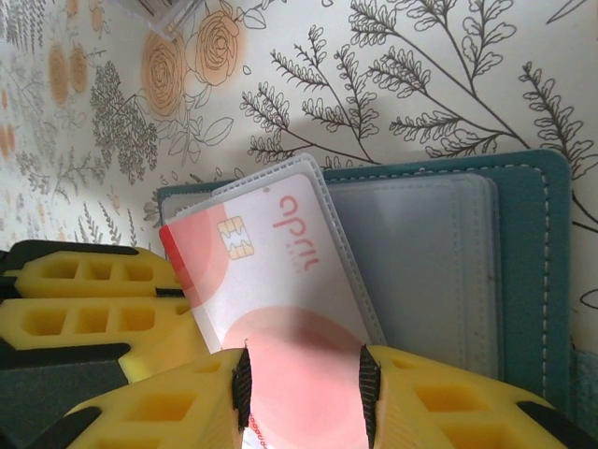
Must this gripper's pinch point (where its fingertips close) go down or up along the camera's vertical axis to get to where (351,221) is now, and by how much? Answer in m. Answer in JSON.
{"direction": "up", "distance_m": 0.036}

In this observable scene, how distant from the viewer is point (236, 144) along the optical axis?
0.14 metres

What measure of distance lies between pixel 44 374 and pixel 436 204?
10.3 centimetres

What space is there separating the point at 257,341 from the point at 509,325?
2.63 inches

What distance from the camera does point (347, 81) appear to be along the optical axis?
10.2 cm

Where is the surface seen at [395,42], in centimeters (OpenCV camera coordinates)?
(2.4, -4.6, 9.1)

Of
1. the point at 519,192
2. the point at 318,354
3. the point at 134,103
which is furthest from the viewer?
the point at 134,103

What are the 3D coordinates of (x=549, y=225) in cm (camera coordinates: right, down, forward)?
(5.1, 0.0, 7.4)

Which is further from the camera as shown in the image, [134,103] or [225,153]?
[134,103]

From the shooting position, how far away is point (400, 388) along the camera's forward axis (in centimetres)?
6.7

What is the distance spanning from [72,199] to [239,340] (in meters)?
0.23

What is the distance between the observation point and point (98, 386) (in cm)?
9.6

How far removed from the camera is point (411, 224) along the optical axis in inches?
3.50

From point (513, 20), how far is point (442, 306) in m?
0.06

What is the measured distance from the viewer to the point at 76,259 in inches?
4.90

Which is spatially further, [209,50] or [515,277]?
[209,50]

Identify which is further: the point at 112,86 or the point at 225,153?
the point at 112,86

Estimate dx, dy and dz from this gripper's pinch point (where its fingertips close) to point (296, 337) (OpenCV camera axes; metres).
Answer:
(-0.003, -0.004, 0.009)

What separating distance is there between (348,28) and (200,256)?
7.7 cm

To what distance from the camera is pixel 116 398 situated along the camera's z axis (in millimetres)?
65

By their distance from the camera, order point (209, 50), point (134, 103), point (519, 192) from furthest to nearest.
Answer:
point (134, 103), point (209, 50), point (519, 192)

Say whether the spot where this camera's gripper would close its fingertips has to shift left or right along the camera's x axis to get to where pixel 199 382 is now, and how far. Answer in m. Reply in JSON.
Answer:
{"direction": "left", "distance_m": 0.021}

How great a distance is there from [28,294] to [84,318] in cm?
2.0

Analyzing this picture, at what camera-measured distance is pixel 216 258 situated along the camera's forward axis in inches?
4.23

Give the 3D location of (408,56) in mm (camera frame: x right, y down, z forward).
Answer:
(26, -41, 89)

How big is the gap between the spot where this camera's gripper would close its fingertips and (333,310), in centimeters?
1.5

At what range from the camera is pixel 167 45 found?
0.16 m
